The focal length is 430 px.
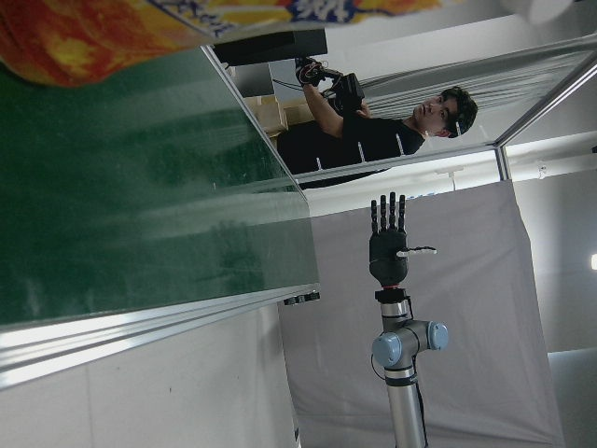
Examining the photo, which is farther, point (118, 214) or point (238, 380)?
point (238, 380)

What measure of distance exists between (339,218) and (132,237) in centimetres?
145.0

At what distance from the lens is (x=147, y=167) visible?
0.855 ft

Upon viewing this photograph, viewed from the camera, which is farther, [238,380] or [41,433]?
[238,380]

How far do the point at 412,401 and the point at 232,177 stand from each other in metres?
0.851

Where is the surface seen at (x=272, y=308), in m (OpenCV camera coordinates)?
(-0.097, 0.303, 1.544)

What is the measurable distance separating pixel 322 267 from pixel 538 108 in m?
0.880

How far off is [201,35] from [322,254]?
1.508 metres

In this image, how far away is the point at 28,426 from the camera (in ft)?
1.285

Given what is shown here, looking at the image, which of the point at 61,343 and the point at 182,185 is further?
the point at 182,185

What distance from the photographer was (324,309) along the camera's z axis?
5.311 feet

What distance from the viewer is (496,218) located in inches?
61.12

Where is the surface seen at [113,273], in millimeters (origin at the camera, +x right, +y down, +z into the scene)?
(-89, 24, 206)

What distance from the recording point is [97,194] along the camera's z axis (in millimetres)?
202

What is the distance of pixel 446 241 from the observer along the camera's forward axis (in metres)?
1.573

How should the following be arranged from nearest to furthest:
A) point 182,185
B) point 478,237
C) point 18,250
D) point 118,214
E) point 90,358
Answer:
point 18,250 → point 90,358 → point 118,214 → point 182,185 → point 478,237

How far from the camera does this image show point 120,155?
23.0 cm

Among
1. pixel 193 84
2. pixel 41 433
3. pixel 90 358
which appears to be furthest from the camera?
pixel 41 433

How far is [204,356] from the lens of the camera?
841mm

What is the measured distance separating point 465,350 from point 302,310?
1.955 feet

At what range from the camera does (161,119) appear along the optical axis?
294 millimetres

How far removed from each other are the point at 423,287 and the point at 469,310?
174mm

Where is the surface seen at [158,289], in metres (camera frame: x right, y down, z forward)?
(-0.082, 0.038, 0.249)
